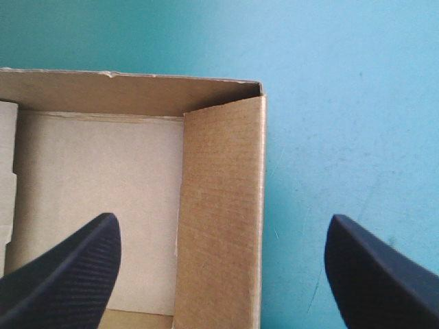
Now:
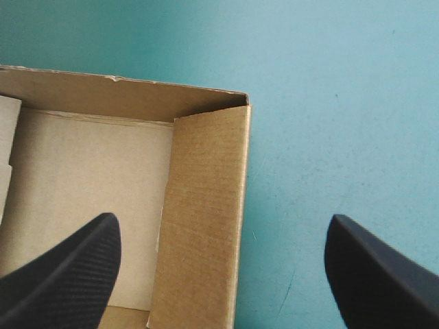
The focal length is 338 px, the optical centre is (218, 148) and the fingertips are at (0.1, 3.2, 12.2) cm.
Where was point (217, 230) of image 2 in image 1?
[236, 236]
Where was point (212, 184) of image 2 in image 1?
[228, 186]
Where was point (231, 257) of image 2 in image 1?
[253, 265]
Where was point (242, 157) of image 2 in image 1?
[259, 155]
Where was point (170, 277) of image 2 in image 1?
[191, 283]
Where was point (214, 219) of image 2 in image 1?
[232, 224]
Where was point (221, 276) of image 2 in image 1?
[243, 285]
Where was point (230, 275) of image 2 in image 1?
[252, 284]
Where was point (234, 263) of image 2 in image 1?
[256, 271]
